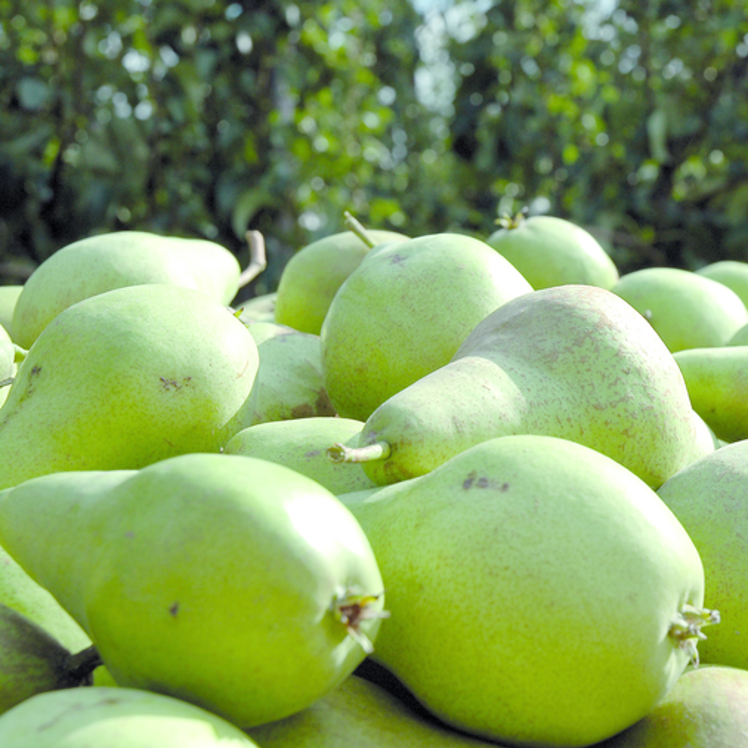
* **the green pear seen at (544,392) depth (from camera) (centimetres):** 39.5
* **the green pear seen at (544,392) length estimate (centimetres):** 9.9
